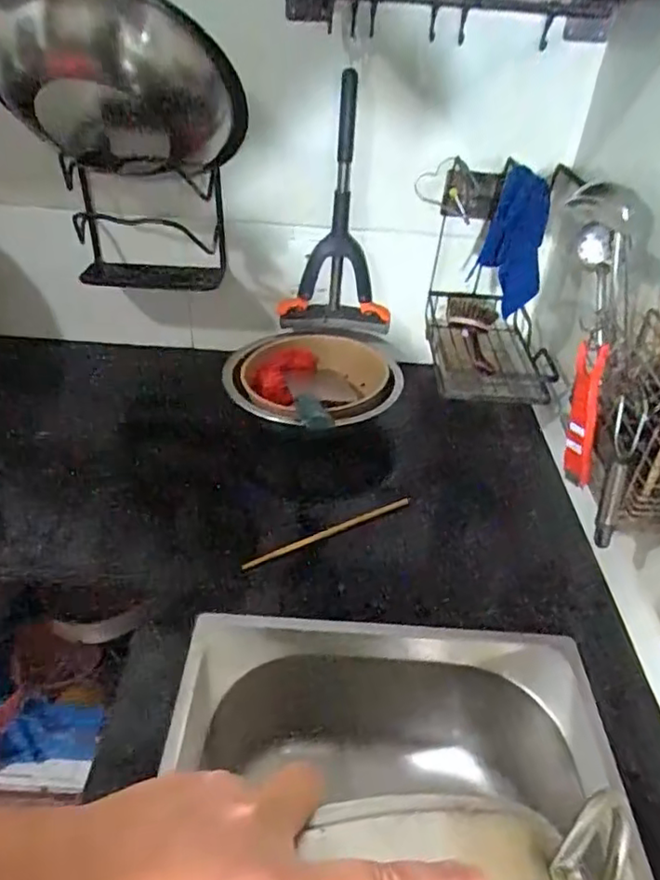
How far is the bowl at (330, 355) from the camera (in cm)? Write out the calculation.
Edges: (221, 379), (404, 379)
Physical size ≈ 27.5 cm
Size in the image = 404 - 221 = 183 px
Focal length ≈ 620 px
Depth = focal length · physical size / size in the image = 620 · 27.5 / 183 = 93.2 cm
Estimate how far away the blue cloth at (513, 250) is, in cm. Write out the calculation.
Edges: (546, 181), (501, 315)
Physical size ≈ 18.5 cm
Size in the image = √((546 - 501)² + (315 - 181)²) = 141 px
Depth = focal length · physical size / size in the image = 620 · 18.5 / 141 = 81.3 cm
